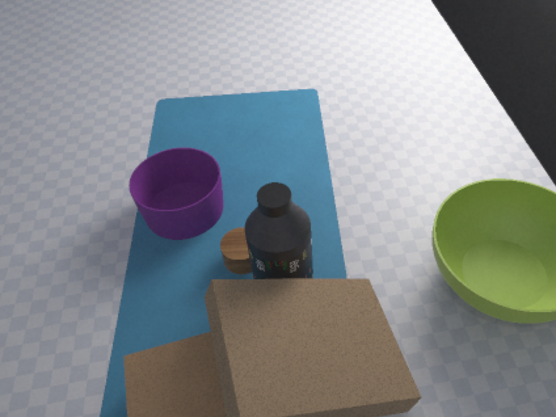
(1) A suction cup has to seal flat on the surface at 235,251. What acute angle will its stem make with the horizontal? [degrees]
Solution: 89°
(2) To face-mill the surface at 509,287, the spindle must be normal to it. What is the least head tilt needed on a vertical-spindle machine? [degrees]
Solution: 0°
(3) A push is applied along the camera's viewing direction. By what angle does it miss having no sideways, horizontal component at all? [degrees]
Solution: 42°
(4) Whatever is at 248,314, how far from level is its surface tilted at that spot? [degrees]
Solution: 24°
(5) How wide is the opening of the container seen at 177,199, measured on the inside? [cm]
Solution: 9.6 cm
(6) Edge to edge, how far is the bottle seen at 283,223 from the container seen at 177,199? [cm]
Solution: 8.1 cm
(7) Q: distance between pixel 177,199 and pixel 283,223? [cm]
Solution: 22.5 cm
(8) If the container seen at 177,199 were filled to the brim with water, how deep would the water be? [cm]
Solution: 5.1 cm
